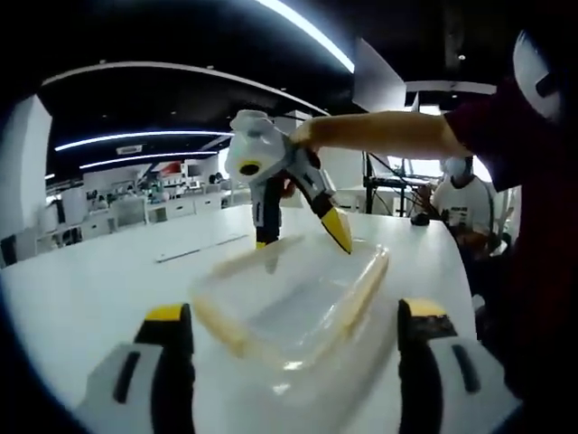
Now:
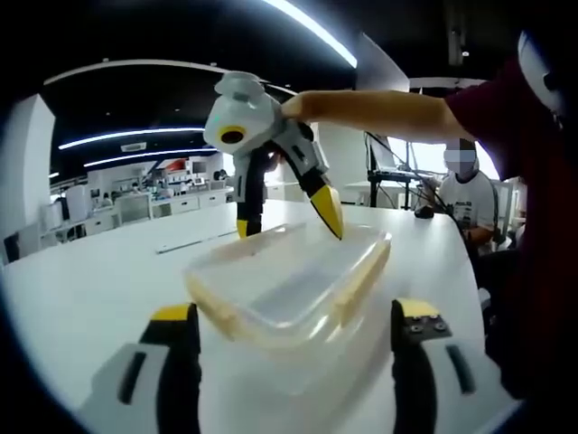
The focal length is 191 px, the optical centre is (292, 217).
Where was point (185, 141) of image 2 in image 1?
[181, 144]
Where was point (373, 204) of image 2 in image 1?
[369, 210]
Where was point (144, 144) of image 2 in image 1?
[139, 146]
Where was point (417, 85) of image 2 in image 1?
[414, 89]
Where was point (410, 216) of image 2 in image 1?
[406, 223]
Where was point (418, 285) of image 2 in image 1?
[415, 295]
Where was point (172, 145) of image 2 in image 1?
[168, 147]
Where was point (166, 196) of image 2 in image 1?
[161, 200]
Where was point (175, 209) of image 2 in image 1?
[171, 213]
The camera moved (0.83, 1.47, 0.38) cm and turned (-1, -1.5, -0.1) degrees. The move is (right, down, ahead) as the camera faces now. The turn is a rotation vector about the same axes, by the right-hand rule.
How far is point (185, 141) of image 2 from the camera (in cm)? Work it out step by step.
Same point in image 1: (181, 144)
Lens distortion: too large to triangulate
Estimated depth ≈ 555.6 cm
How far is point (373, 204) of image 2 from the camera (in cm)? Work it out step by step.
Same point in image 1: (369, 210)
Lens distortion: small
With the camera's turn undone = (369, 210) rotated by (1, 1.5, 0.1) degrees = (375, 207)
Parallax in y = 207 − 204 = 3 px, too small to triangulate
Estimated depth ≈ 98.9 cm
